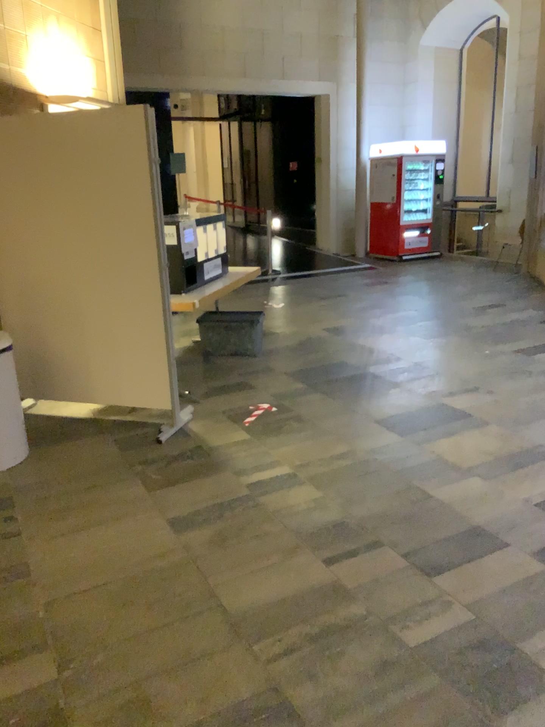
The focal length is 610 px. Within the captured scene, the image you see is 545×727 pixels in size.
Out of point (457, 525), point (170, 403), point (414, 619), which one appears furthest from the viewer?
point (170, 403)

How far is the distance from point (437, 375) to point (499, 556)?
2.36 metres

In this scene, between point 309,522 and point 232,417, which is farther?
point 232,417

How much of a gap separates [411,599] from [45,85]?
4458 millimetres

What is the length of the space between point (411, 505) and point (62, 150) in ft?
9.20

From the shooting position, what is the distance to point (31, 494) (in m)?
3.11

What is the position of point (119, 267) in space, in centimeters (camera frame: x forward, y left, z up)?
(368, 92, 54)

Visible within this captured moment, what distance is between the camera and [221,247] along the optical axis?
4906mm

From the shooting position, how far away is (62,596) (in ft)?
7.66

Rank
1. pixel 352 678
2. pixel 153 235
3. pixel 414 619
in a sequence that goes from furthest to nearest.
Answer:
pixel 153 235, pixel 414 619, pixel 352 678

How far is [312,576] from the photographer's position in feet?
7.87

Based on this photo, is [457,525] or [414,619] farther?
[457,525]

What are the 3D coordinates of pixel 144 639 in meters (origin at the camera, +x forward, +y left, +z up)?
(2.10, 0.44, -0.98)

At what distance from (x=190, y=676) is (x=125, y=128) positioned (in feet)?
9.18

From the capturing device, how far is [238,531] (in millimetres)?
2736

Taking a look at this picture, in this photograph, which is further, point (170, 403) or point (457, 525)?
point (170, 403)

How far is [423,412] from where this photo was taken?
13.1 feet

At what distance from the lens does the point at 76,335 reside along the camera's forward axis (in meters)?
3.93

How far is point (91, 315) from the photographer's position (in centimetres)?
385

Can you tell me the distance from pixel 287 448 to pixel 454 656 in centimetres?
172

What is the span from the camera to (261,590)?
233cm

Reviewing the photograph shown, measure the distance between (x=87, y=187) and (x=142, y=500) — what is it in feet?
6.12

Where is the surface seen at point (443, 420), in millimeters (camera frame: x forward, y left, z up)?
(3846, -1087, -410)
